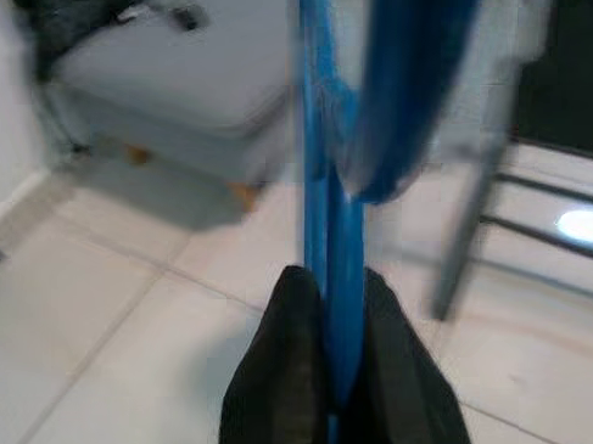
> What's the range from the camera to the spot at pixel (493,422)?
about 0.759 metres
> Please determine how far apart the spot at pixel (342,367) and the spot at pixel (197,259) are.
about 0.930 metres
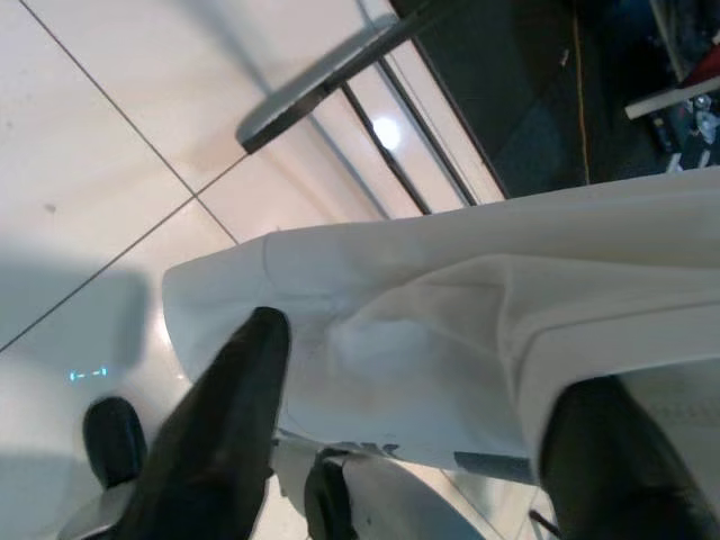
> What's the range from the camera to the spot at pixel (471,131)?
about 1.082 metres
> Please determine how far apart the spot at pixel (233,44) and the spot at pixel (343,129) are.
about 0.243 metres
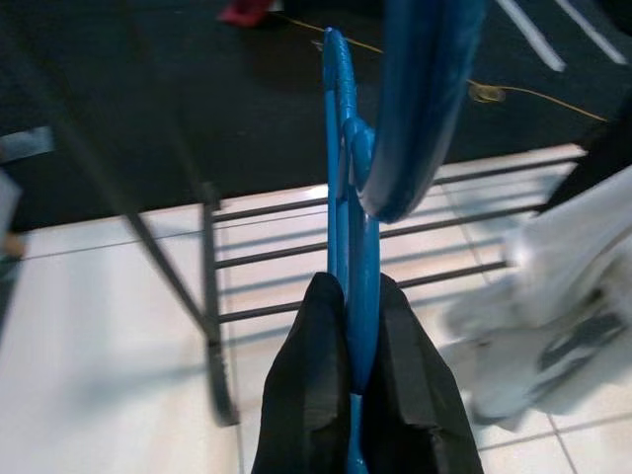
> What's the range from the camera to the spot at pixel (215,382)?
about 0.681 metres
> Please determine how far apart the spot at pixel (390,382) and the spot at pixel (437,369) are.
about 0.009 metres
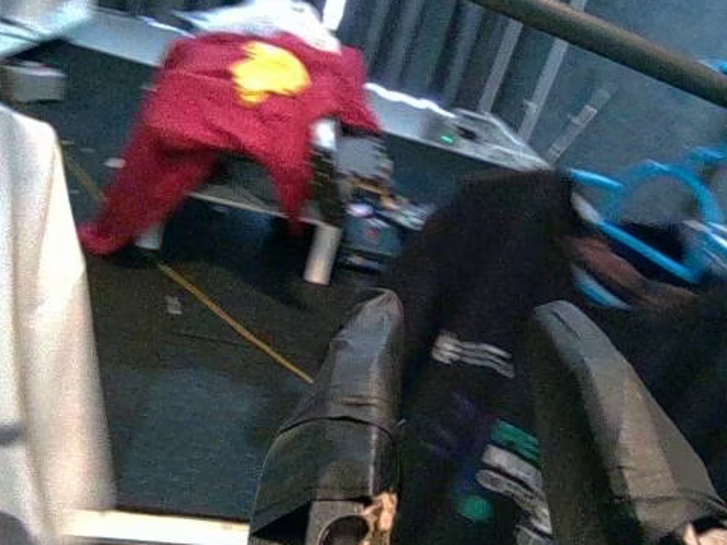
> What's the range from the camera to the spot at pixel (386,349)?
about 0.089 metres
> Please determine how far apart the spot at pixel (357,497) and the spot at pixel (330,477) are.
about 0.004 metres
